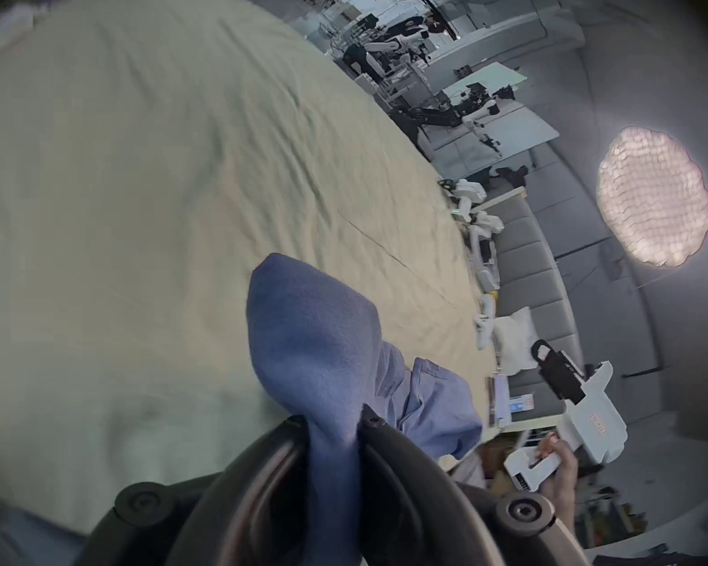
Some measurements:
Depth-wise, of point (554, 298) and point (297, 155), the nearer is point (297, 155).
Comparing point (251, 402) and point (451, 168), the smaller distance from the camera belongs to point (251, 402).
The range from the camera to point (176, 434) is 0.123 metres.
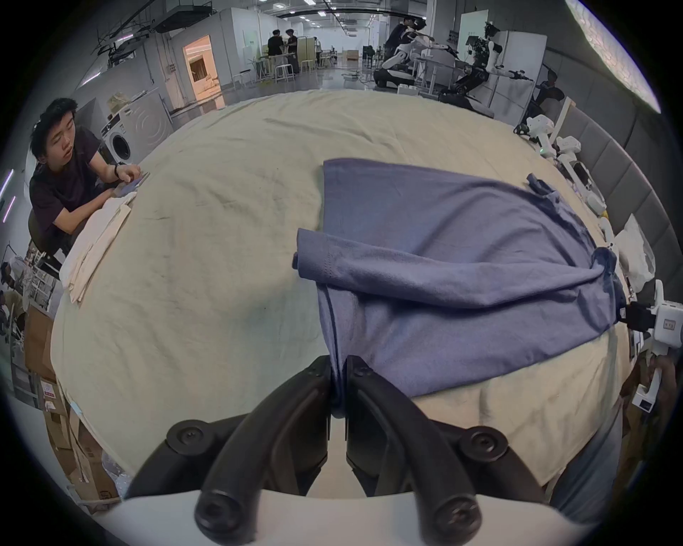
Depth-wise, of point (288, 261) and point (217, 354), the nearer is point (217, 354).
Comparing point (470, 255) and point (399, 325), the smaller distance from the camera belongs to point (399, 325).
The range from the camera to point (208, 279) is 0.187 metres.
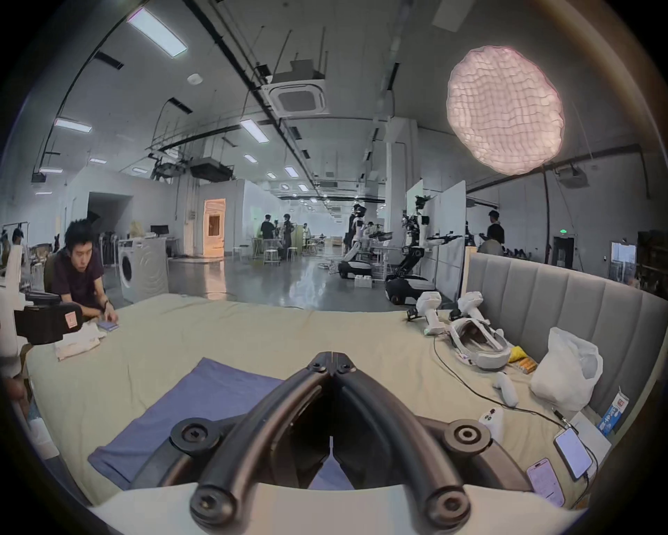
Depth-wise, of point (217, 363) and point (228, 291), the nearer is point (217, 363).
Comparing point (344, 320) and point (329, 241), the smaller distance from the camera belongs to point (344, 320).
The range from the camera to point (281, 235) is 6.486 metres.
